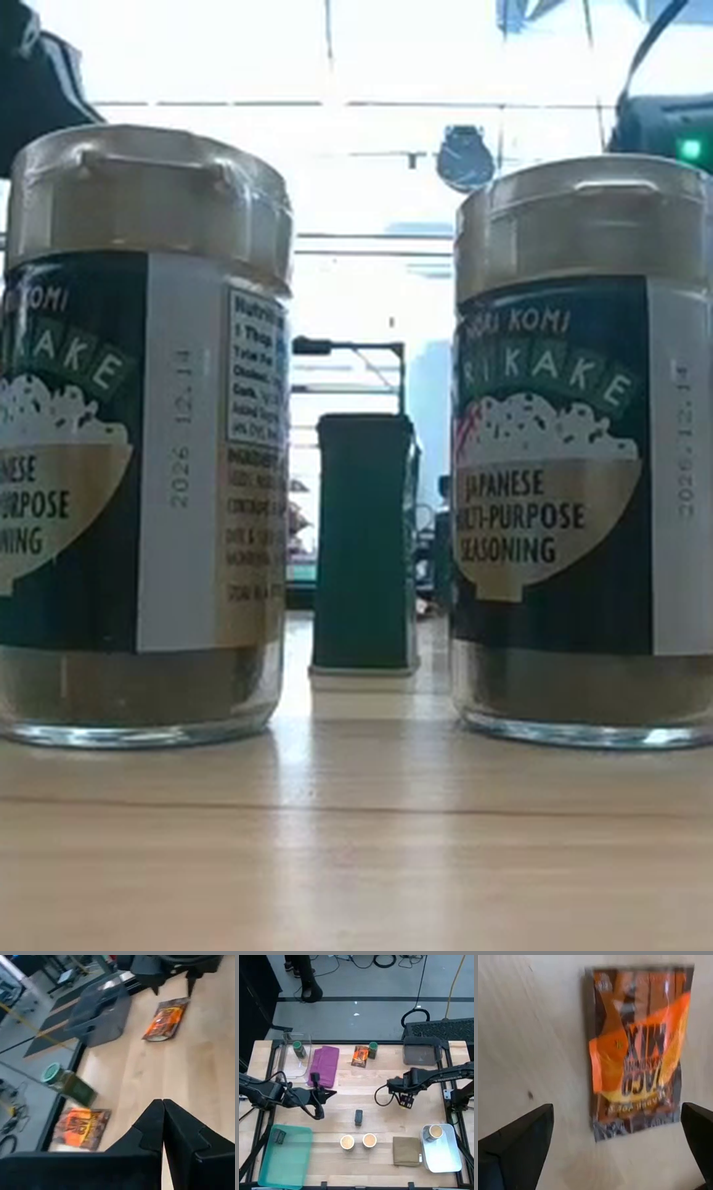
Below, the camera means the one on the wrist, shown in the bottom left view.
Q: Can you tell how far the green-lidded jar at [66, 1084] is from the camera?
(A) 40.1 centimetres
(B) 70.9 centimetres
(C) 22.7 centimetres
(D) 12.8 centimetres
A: A
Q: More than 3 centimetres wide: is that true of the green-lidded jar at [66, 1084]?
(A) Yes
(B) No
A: A
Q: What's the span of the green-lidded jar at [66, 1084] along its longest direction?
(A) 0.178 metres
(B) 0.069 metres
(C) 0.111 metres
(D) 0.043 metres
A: C
